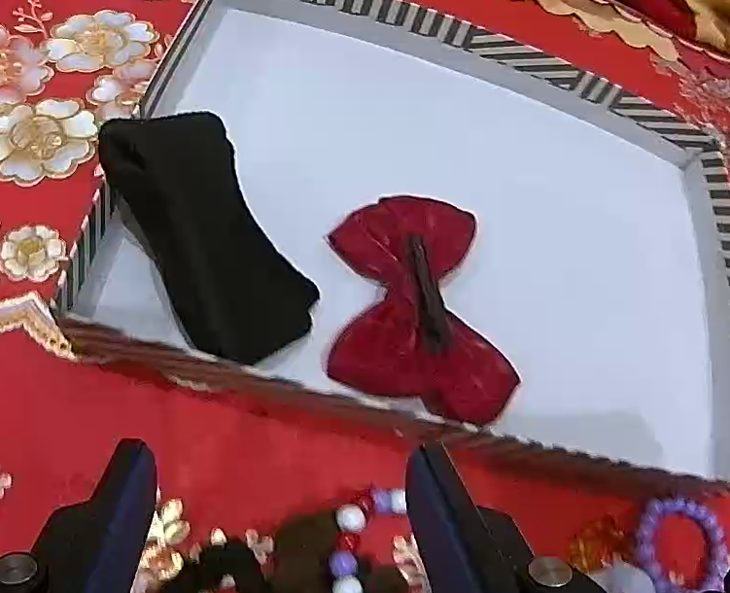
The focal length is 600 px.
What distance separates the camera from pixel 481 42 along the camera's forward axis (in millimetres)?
323

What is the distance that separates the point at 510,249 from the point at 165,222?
17.0cm

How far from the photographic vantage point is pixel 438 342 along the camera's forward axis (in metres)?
0.241

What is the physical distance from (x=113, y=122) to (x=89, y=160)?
0.063 m

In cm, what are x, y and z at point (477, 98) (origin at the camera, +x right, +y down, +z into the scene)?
(6.9, -11.6, 33.7)

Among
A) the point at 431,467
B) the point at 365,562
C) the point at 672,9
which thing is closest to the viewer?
the point at 431,467

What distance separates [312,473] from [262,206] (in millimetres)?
120

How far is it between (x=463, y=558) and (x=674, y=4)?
1.868 ft

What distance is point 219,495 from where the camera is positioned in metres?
0.212

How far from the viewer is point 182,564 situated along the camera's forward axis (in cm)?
19.6

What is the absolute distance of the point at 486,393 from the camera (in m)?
0.239

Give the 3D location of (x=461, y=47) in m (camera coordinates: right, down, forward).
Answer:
(0.060, -0.145, 0.328)

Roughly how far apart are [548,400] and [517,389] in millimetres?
23

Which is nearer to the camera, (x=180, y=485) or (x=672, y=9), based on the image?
(x=180, y=485)

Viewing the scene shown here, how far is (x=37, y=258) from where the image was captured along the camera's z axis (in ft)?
0.755

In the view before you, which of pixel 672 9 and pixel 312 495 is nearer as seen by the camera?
pixel 312 495

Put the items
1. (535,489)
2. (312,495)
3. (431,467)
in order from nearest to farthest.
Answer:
(431,467) → (312,495) → (535,489)

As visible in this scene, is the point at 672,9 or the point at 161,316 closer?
the point at 161,316

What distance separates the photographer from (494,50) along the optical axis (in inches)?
12.84

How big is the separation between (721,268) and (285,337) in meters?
0.266

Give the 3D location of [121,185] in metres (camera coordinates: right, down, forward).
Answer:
(-0.091, -0.043, 0.211)

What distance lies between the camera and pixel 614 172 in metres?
0.346

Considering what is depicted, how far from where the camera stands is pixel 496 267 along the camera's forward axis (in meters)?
0.287
